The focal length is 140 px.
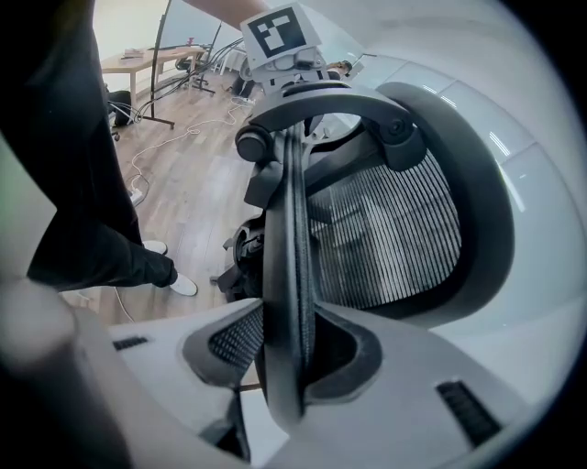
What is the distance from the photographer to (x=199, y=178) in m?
1.073

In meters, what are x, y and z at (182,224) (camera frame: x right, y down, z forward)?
(-0.832, -0.065, 0.893)

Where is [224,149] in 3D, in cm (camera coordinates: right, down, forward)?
(-75.3, -93.4, 130.9)

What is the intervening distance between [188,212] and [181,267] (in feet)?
1.423

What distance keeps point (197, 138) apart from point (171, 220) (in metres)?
1.003

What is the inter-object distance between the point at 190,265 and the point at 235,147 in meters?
1.350

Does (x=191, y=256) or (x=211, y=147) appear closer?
(x=191, y=256)

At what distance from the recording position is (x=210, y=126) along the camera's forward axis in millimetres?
1303

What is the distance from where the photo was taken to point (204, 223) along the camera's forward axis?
3.266 feet

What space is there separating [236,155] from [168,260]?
1.274 meters

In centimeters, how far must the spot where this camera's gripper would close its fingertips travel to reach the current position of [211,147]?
172.5

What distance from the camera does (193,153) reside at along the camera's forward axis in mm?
1093

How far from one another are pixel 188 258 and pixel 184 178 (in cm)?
72.0

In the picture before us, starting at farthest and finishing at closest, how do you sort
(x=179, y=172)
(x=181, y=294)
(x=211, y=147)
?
1. (x=211, y=147)
2. (x=179, y=172)
3. (x=181, y=294)

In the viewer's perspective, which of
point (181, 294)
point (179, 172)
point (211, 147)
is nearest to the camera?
point (181, 294)

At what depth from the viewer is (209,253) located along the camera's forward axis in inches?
37.21

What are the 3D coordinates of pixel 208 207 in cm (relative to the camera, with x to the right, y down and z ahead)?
(-70.2, -21.9, 105.0)

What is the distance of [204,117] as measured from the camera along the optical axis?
4.222ft

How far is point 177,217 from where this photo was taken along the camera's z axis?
2.888ft

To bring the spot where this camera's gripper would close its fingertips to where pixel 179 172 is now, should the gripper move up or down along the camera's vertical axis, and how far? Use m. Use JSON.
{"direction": "up", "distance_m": 0.599}

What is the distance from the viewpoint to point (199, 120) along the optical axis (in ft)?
4.061

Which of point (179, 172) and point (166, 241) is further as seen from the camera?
point (179, 172)

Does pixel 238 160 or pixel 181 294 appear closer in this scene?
pixel 181 294

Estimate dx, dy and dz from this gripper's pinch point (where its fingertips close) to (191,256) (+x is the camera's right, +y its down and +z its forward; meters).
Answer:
(-0.723, 0.112, 0.758)

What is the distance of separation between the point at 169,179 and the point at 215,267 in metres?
0.868

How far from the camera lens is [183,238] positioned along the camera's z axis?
869 mm
